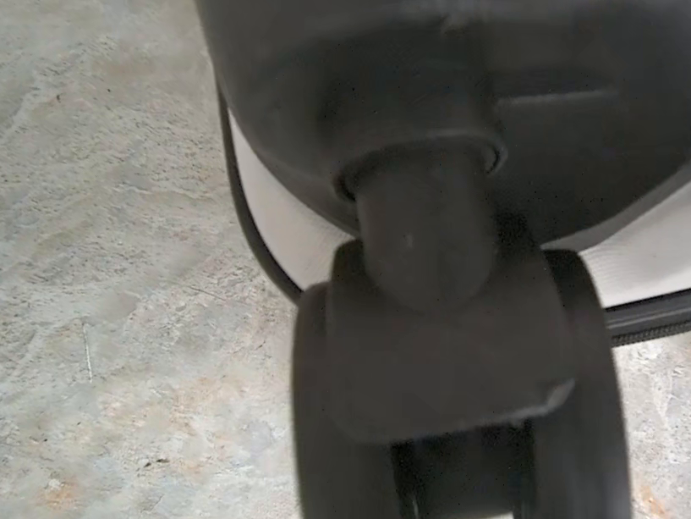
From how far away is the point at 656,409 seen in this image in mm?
283

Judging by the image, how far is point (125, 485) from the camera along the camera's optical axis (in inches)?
10.72

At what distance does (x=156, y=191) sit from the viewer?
287 millimetres

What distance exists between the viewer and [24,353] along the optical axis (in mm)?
278

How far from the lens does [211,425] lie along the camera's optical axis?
27.6 cm

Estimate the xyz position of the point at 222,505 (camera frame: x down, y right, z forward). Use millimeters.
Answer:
(102, -51, 272)

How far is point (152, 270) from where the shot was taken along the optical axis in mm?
283

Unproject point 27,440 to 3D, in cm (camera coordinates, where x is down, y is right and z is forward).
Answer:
(7.0, -12.7, 27.3)

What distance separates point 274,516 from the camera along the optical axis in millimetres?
272

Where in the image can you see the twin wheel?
[454,461]

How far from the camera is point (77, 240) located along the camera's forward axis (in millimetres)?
283
